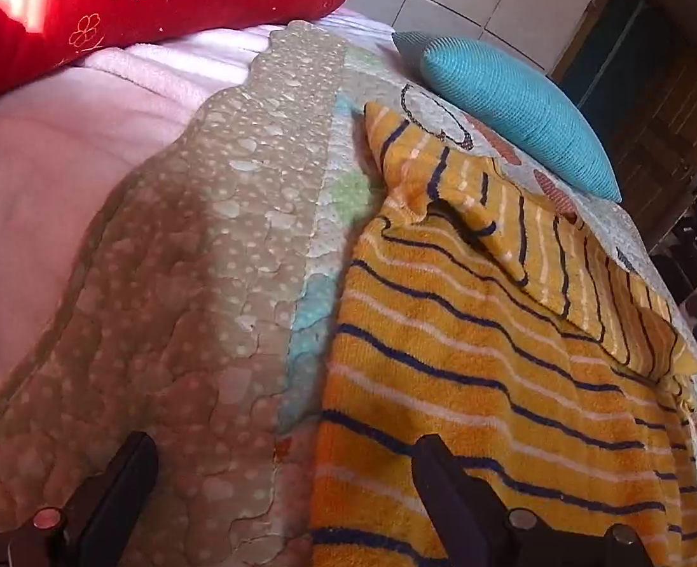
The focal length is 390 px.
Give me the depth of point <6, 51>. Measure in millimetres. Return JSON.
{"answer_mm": 153}
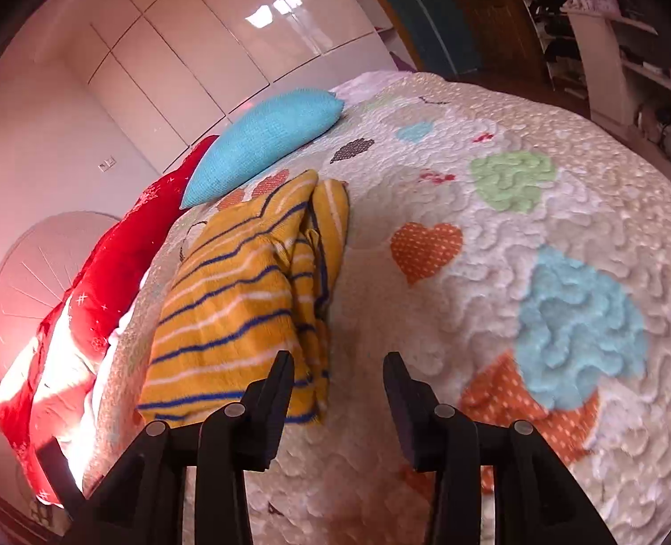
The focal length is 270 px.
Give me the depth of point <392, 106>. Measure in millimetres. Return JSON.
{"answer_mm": 428}
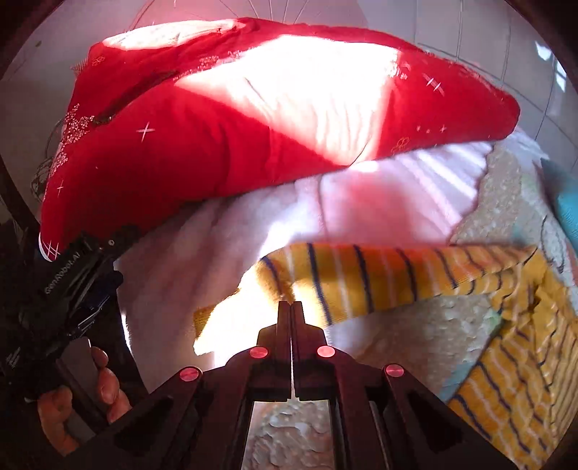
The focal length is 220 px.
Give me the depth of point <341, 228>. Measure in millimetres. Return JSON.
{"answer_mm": 231}
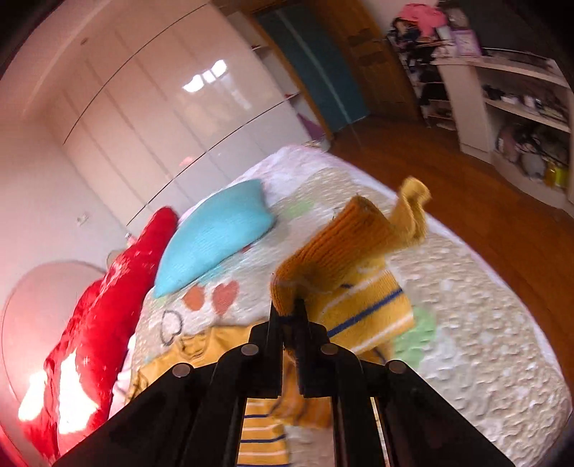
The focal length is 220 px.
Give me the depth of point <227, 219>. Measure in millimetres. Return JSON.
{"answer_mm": 548}
